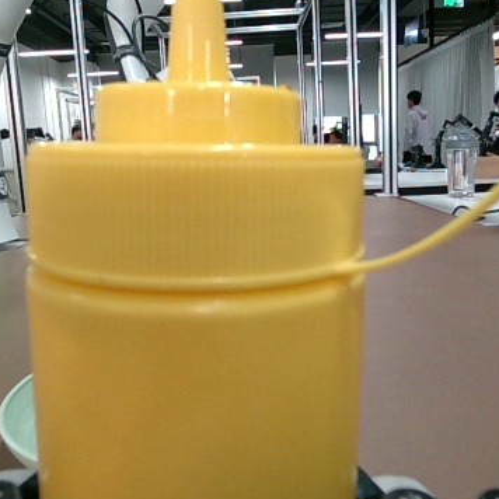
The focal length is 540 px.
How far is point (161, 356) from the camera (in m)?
0.077
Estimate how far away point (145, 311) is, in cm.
7.7
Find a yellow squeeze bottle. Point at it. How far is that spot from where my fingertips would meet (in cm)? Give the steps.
Where the fingertips would meet: pixel (214, 439), depth ≈ 16.4 cm
Yellow squeeze bottle: pixel (195, 317), depth ≈ 7.7 cm
Forward = object depth − fingertip depth = 7.7 − 16.4 = -8.7 cm
Right of the fingertips ≈ 0.3 cm
Down from the fingertips ≈ -4.9 cm
Straight-line distance = √(forward² + right² + down²) = √((-8.7)² + 0.3² + (-4.9)²) = 10.0 cm
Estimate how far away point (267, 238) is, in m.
0.079
